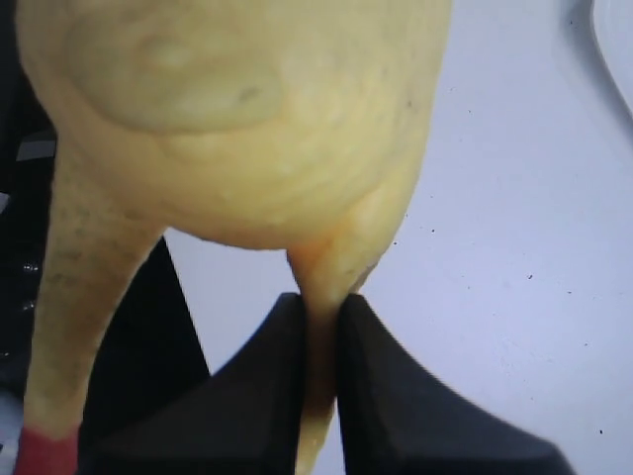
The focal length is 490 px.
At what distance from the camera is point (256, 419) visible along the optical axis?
0.063 meters

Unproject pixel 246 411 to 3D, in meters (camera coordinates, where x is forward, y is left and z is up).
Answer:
(0.065, 0.009, -0.026)

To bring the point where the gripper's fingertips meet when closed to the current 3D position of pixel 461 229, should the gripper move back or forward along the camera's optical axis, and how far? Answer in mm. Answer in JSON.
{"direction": "forward", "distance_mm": 238}

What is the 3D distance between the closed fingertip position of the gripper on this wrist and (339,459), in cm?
28.4

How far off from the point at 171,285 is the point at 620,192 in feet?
1.101

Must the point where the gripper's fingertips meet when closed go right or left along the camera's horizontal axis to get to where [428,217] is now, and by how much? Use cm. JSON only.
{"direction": "right", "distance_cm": 8.2}

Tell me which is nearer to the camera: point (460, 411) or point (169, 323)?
point (460, 411)

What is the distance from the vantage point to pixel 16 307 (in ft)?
1.137

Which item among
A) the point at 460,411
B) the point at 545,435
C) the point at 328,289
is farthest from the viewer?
the point at 545,435

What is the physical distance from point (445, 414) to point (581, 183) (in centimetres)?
34.0

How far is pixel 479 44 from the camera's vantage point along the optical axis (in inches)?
14.02

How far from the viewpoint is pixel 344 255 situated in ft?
0.358

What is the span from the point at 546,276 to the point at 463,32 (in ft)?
0.614

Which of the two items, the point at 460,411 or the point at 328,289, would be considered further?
the point at 328,289

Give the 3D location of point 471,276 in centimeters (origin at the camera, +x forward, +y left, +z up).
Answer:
(35.8, -11.4, -4.2)

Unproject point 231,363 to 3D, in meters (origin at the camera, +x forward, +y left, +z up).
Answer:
(0.082, 0.014, -0.024)

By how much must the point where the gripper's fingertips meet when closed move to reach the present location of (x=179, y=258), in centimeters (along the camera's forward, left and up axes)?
(25.0, 10.4, 0.3)

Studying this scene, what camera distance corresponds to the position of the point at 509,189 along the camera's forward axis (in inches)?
14.03

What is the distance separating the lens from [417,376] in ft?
0.257

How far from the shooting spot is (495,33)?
35.5 cm

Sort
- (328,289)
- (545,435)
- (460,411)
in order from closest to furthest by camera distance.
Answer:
(460,411) < (328,289) < (545,435)

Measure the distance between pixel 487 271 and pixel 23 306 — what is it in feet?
1.090

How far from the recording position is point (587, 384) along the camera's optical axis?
0.354 metres

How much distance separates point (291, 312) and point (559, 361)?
1.054 feet

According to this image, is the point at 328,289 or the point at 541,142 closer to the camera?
the point at 328,289

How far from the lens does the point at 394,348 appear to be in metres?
0.089

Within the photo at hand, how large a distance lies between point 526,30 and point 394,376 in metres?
0.349
